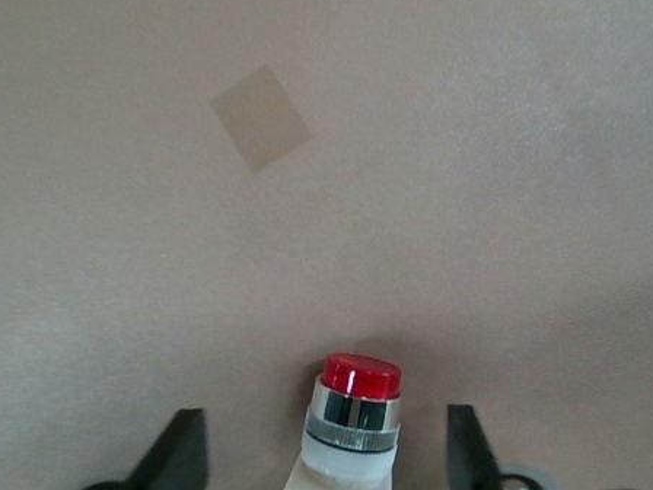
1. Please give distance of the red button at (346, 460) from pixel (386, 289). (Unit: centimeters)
5.4cm
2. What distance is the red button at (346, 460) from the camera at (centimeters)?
15.9cm
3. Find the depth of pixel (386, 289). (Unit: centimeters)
18.5cm
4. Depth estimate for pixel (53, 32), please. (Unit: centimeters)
19.5cm
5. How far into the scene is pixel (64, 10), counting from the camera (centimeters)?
19.5cm
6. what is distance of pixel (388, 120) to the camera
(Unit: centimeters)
18.4cm
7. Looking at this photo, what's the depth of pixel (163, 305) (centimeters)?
19.2cm
